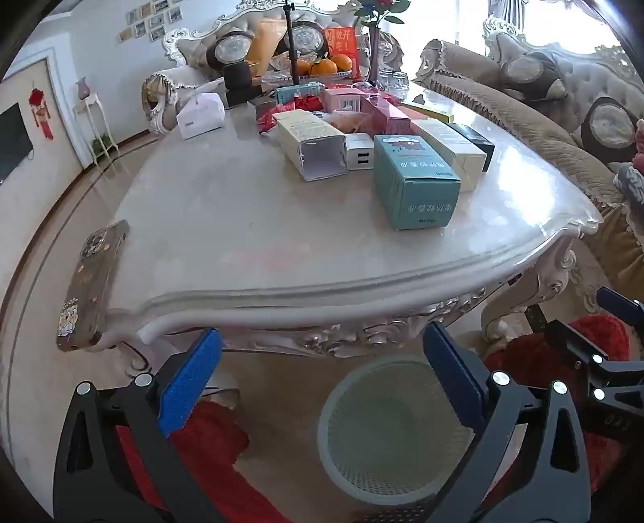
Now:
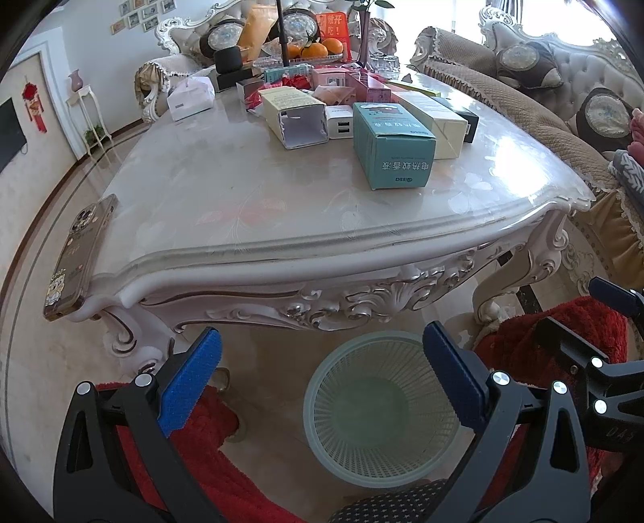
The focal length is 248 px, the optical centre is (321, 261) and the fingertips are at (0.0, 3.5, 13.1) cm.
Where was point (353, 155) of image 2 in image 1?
[373, 188]
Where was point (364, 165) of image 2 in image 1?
[386, 203]
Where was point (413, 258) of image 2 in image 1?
[433, 300]
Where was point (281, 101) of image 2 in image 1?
[300, 130]
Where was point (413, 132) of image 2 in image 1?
[439, 173]
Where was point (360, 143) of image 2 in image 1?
[383, 180]
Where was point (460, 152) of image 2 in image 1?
[477, 184]
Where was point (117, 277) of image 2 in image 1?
[136, 314]
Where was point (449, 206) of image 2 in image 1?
[469, 247]
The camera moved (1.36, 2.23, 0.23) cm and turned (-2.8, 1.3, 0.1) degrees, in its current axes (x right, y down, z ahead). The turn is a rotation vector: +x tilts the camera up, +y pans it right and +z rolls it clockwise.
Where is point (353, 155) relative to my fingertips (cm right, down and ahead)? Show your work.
Same point in image 1: (373, 188)
Lens distortion: too large to triangulate
Depth ≈ 22.2 cm
Right of the camera ≈ 3.1 cm
Down from the camera ≈ -10.3 cm
Offset = (right, down, depth) - fingertips = (3.1, -10.3, 22.2) - (0.0, 3.5, 13.1) = (3.1, -13.8, 9.1) cm
Between the fingers? no
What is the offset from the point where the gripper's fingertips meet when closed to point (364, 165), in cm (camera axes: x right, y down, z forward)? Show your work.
Same point in image 1: (386, 203)
Lens distortion: too large to triangulate
Depth ≈ 19.3 cm
Right of the camera ≈ 3.6 cm
Down from the camera ≈ -8.0 cm
Offset = (right, down, depth) - fingertips = (3.6, -8.0, 19.3) - (0.0, 3.5, 13.1) = (3.6, -11.5, 6.2) cm
Between the fingers? no
